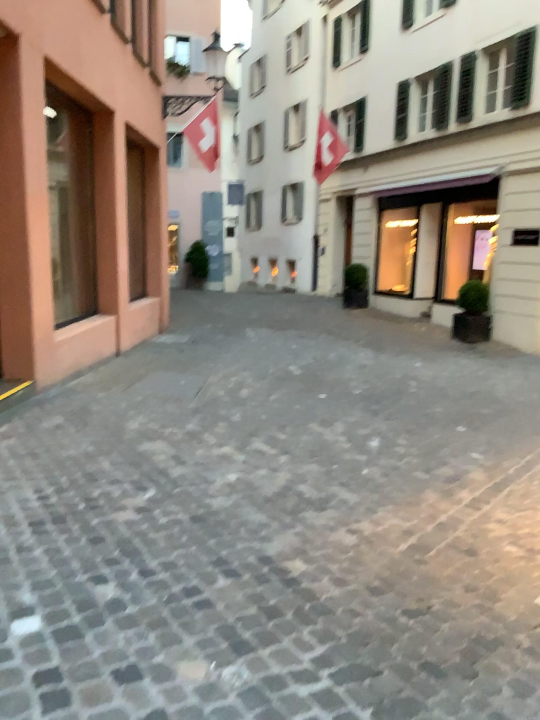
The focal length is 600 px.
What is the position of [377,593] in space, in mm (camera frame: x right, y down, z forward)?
(461, 1029, 2559)

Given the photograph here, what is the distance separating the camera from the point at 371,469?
441cm

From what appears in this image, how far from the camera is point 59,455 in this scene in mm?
3867

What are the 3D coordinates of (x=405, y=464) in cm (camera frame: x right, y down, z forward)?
(105, 86, 463)

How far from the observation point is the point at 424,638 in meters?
2.23

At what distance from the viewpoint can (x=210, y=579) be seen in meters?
2.49

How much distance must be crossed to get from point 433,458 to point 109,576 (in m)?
3.14

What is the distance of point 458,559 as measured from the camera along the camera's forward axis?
3012mm

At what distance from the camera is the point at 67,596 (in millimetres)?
2250

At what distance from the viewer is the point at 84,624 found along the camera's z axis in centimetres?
208

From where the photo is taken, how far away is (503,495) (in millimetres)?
4098

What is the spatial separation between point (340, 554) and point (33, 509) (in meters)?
1.55

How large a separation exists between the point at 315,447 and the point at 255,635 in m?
2.75

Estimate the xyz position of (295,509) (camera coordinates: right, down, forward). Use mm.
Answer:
(151, 898, 3432)

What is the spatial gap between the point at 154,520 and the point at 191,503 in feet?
1.05

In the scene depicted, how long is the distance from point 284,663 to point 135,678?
19.1 inches

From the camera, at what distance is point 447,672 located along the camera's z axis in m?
2.03
